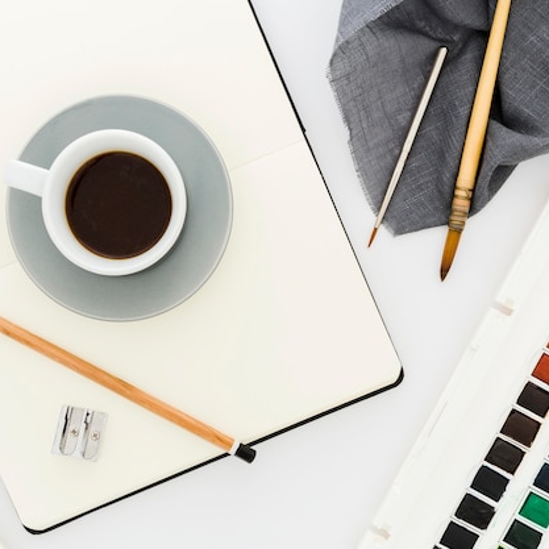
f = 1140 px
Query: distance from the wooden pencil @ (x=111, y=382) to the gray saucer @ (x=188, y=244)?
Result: ~3.5 inches
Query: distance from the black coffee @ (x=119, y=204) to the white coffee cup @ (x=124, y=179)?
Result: ~0.6 inches
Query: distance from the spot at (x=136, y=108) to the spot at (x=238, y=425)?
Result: ~7.1 inches
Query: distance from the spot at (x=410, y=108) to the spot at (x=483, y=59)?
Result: ~1.9 inches
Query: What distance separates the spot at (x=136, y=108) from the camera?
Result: It's 23.3 inches away.
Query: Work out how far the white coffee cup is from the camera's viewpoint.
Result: Roughly 22.9 inches.
